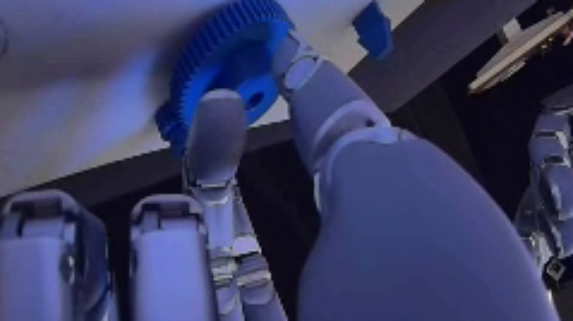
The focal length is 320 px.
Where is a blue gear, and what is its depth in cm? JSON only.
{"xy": [233, 49], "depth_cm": 11.8}
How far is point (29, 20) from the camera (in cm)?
6.3
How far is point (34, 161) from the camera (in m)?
0.110
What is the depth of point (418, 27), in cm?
26.2
